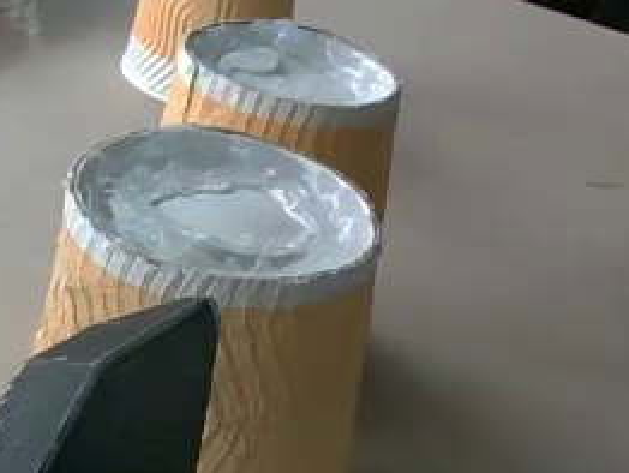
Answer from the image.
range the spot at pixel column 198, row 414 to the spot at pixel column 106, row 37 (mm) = 365
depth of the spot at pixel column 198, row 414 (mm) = 99
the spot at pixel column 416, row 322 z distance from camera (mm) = 297
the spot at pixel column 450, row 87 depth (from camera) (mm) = 487
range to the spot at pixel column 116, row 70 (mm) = 410
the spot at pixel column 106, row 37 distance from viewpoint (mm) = 439
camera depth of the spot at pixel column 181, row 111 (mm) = 228
